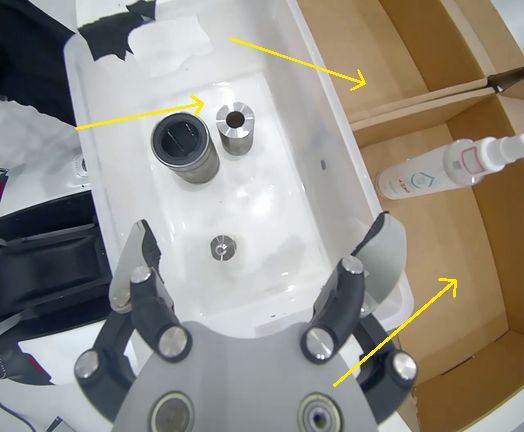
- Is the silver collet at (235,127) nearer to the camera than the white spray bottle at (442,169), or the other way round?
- The white spray bottle.
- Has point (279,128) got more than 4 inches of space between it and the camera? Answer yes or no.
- Yes.
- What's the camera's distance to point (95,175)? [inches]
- About 5.4 inches.
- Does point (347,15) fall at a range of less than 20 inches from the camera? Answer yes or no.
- Yes.
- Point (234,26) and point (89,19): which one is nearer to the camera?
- Point (234,26).
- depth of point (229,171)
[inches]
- About 9.4 inches.
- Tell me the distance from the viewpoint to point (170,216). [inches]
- About 9.1 inches.
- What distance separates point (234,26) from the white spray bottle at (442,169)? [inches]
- About 9.1 inches.
